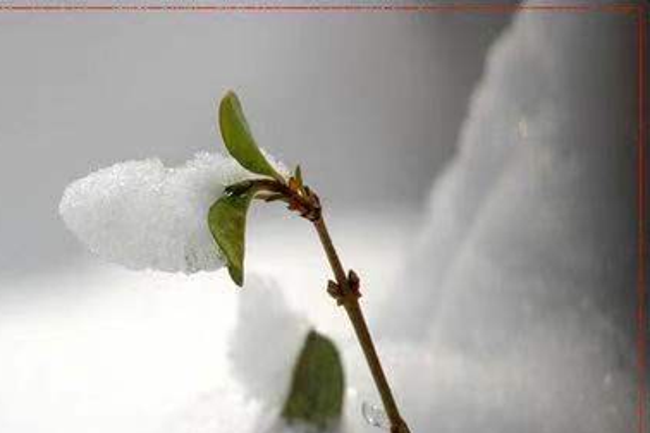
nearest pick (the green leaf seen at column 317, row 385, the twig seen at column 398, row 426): the twig
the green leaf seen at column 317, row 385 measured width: 1.2 cm
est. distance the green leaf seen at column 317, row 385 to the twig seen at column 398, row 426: 8.2 cm
